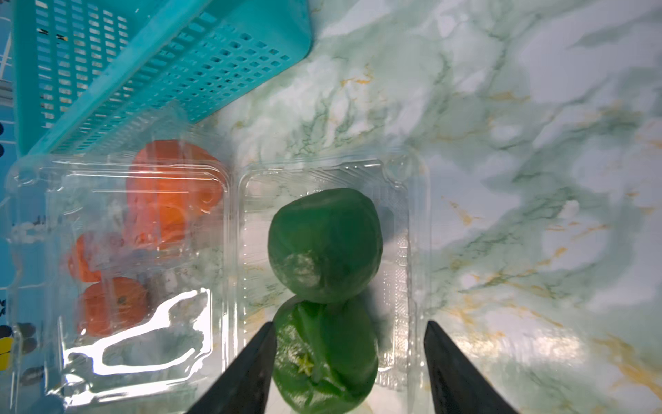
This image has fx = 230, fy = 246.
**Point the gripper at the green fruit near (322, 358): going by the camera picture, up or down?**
Down

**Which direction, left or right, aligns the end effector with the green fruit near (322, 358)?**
Left

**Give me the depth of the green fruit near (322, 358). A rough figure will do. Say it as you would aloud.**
Five inches

